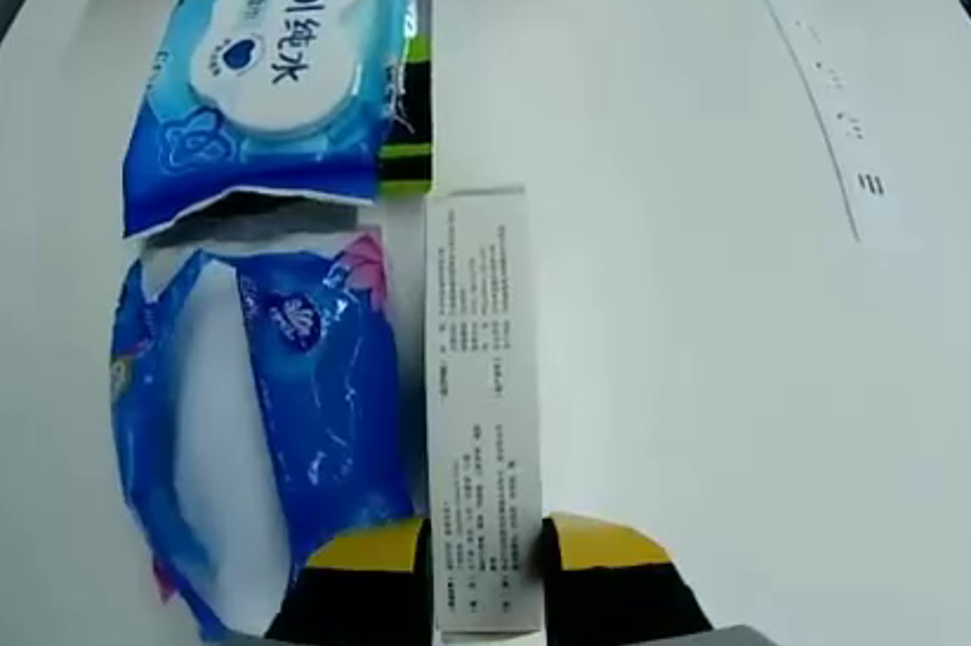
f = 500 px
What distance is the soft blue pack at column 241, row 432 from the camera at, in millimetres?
112 mm.

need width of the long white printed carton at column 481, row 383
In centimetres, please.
2.7 cm.

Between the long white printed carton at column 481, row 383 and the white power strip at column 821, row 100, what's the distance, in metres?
0.296 m.

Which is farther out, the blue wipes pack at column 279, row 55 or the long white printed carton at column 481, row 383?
The blue wipes pack.

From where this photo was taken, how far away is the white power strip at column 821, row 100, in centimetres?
25.1 cm.

